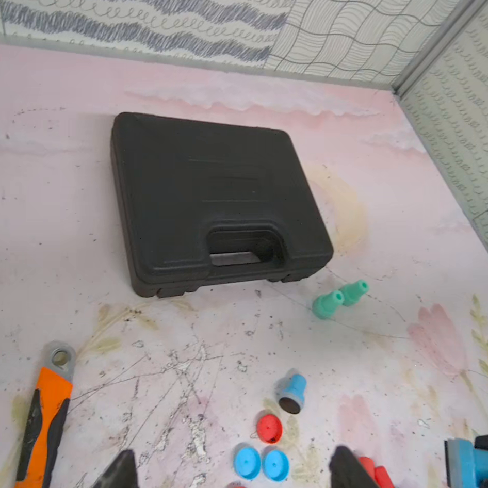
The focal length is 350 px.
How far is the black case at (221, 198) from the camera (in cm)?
39.8
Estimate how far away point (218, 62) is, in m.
0.608
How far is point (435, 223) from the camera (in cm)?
63.7
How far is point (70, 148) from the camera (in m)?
0.404
